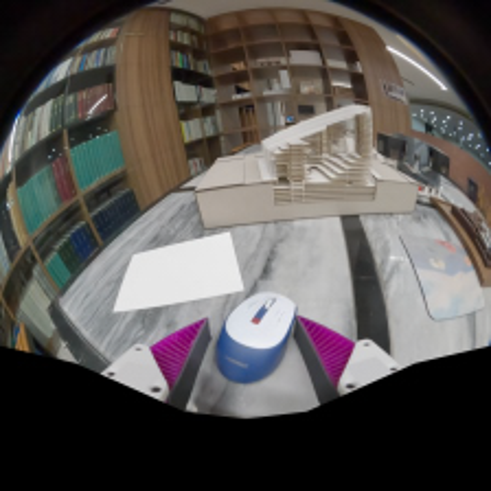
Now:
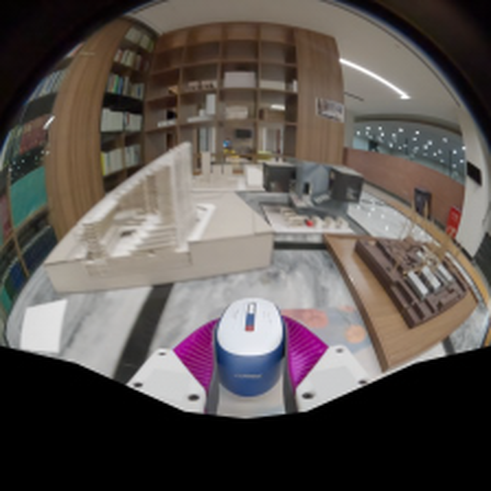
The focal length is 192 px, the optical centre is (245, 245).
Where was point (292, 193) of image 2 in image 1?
[405, 162]
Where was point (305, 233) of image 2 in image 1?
[419, 194]
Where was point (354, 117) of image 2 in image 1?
[409, 99]
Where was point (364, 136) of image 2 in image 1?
[420, 119]
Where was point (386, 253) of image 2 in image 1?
[468, 218]
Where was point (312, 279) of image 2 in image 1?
[438, 224]
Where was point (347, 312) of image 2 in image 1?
[460, 248]
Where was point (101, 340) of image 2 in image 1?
[319, 263]
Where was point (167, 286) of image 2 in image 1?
[354, 217]
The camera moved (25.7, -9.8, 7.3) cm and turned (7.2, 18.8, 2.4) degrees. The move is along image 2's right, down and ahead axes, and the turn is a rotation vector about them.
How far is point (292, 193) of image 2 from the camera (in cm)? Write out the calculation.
In image 1: (405, 162)
Lens distortion: too large to triangulate
Depth by eye ≈ 62.4 cm
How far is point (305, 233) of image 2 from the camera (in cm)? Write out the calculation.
In image 1: (419, 194)
Lens distortion: too large to triangulate
Depth by eye ≈ 55.8 cm
